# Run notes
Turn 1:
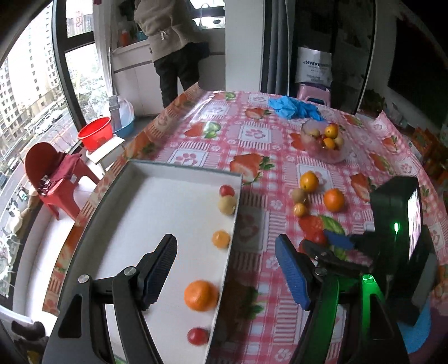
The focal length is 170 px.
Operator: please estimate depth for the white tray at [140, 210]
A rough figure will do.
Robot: 0.25 m
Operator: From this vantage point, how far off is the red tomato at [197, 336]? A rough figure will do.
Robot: 0.13 m
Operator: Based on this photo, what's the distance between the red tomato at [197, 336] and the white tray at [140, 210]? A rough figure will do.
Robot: 0.20 m
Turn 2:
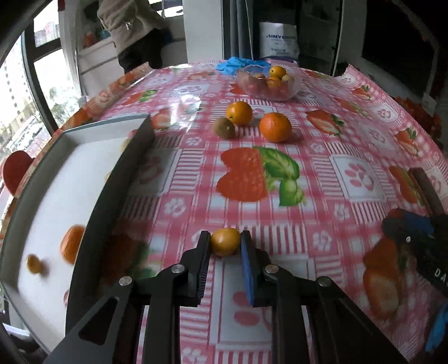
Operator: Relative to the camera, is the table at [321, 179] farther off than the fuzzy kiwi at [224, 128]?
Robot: no
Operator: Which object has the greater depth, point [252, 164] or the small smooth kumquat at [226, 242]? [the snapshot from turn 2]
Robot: point [252, 164]
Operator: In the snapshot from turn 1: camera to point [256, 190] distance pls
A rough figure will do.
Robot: 0.28 m
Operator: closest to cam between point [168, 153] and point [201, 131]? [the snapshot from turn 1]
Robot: point [168, 153]
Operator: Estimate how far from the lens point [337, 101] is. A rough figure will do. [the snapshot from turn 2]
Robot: 0.31 m
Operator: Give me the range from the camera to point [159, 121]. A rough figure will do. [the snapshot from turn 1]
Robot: 0.39 m
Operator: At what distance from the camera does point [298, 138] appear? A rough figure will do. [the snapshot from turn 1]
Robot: 0.38 m
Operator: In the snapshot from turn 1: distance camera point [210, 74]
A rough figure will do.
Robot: 1.12 m
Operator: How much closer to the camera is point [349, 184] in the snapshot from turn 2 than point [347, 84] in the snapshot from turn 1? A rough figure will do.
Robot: 1.00 m
